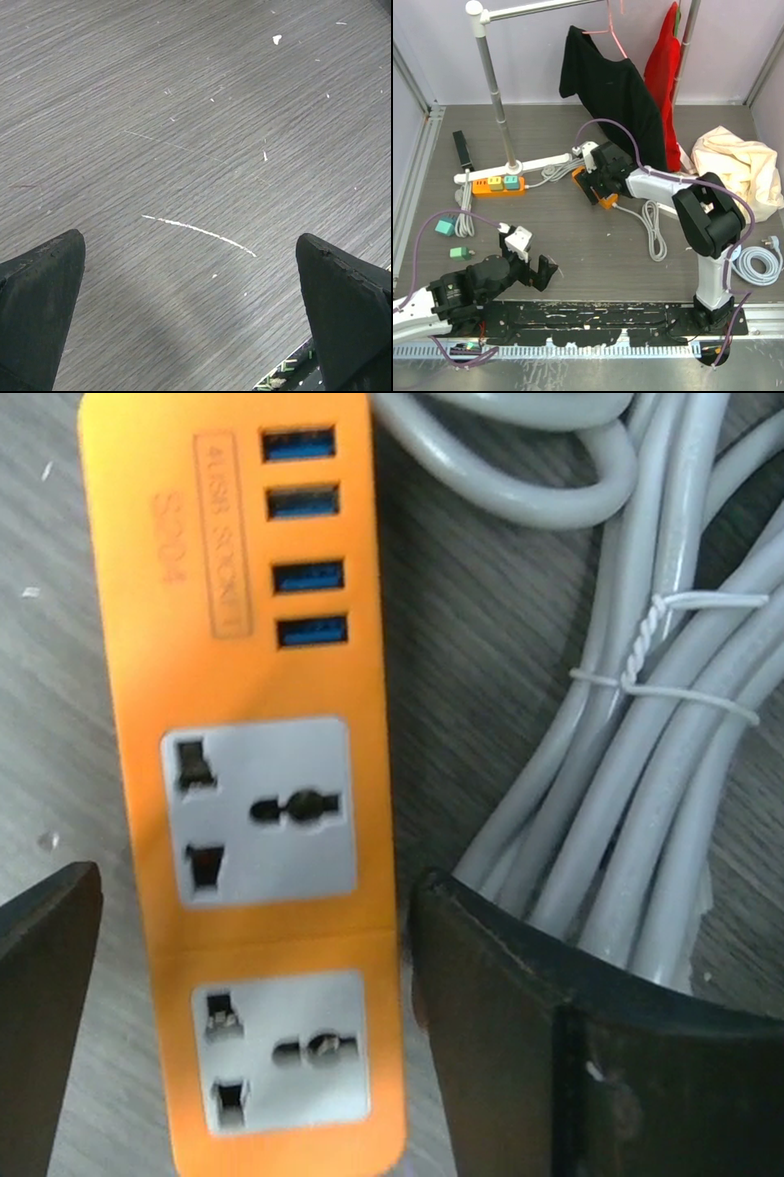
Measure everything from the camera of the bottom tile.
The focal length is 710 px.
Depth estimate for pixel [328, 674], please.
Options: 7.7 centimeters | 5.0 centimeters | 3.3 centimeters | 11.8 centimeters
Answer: 11.8 centimeters
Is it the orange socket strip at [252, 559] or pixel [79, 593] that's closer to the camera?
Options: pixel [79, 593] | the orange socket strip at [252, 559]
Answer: the orange socket strip at [252, 559]
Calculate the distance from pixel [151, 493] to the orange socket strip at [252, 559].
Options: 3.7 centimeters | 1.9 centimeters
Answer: 1.9 centimeters
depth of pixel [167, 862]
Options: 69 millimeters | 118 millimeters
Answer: 118 millimeters
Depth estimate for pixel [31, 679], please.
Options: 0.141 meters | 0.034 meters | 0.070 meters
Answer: 0.141 meters
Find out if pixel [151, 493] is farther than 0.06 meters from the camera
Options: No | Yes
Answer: Yes
